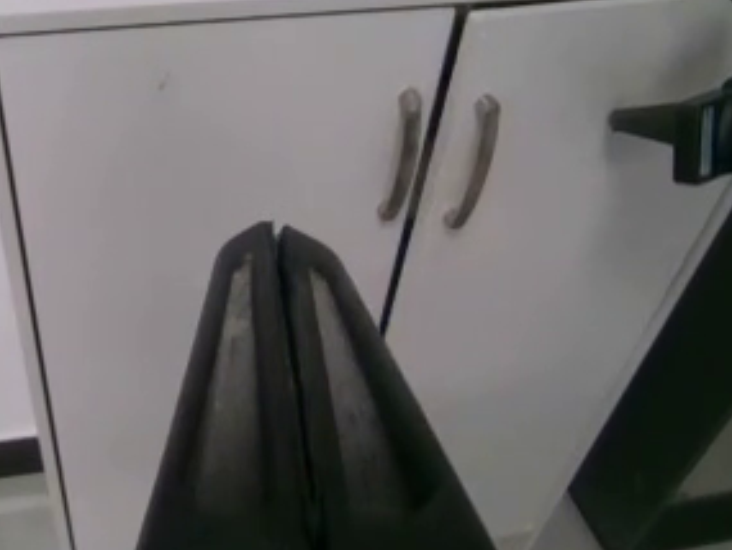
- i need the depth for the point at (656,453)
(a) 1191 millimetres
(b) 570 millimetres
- a
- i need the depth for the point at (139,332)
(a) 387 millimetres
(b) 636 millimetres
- b
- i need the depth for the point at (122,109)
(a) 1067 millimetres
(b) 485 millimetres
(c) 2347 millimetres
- b
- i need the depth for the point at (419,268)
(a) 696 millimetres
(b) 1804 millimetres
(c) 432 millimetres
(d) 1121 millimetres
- a
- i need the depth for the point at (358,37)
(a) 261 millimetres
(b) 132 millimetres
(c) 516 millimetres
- c
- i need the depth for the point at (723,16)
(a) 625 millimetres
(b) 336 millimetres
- a
